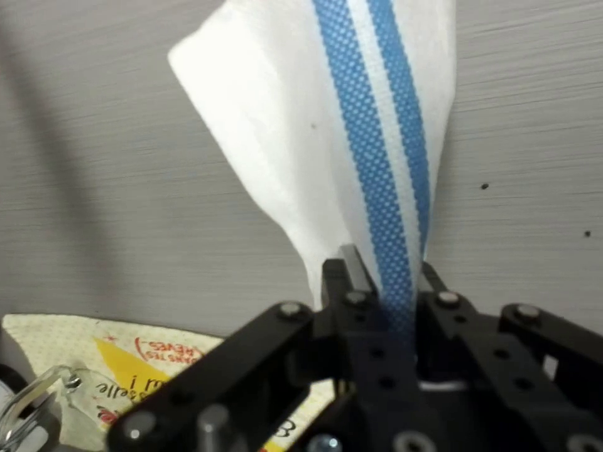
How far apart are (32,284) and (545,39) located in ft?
1.924

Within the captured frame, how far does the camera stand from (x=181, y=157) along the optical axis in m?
0.398

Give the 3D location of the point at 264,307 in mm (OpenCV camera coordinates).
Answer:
(-36, 79, 448)

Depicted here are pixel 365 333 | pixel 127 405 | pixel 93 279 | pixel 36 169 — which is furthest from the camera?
pixel 127 405

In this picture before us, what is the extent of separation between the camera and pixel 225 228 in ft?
1.371

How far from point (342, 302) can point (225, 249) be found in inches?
12.29

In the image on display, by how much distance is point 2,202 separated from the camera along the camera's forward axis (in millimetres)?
511

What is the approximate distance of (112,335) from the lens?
53.8 cm

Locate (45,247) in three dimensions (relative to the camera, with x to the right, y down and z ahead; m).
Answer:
(-0.295, 0.024, 0.522)

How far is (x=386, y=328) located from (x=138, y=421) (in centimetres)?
6.3

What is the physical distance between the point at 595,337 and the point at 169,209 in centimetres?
37.3

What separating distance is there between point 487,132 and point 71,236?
426 mm

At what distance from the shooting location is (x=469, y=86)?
29.6 cm

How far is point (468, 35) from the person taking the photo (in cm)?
28.3

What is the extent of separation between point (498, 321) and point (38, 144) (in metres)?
0.463

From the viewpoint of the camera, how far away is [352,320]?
119mm

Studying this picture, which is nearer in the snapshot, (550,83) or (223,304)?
(550,83)

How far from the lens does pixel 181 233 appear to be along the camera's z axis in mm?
439

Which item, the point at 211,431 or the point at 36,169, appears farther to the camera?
the point at 36,169

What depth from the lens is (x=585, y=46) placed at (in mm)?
267

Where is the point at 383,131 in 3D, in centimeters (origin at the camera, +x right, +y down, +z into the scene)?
(2.1, -2.4, 11.9)

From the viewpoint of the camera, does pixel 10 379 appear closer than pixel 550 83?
No

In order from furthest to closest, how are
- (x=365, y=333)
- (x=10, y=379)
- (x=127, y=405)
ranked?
(x=10, y=379), (x=127, y=405), (x=365, y=333)
